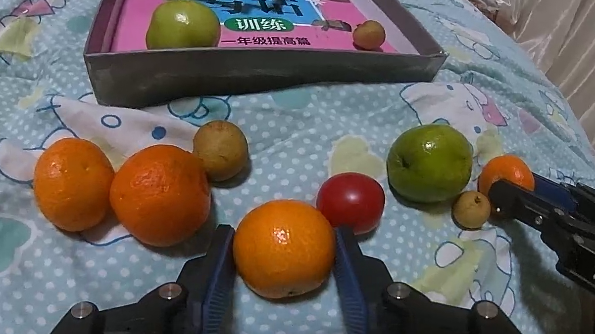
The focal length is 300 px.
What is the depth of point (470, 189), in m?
0.164
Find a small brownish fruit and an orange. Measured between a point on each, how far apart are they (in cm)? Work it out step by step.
Small brownish fruit: at (219, 142), depth ≈ 12.7 cm
Orange: at (284, 242), depth ≈ 9.9 cm
Difference in the image plane ≈ 4.5 cm
Depth difference = 12.7 - 9.9 = 2.8 cm
Straight-line distance = sqrt(difference in the image plane^2 + depth difference^2) = sqrt(4.5^2 + 2.8^2) = 5.3 cm
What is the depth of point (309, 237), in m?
0.102
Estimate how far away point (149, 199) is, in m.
0.095
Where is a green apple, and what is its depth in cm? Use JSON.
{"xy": [180, 23], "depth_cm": 13.3}
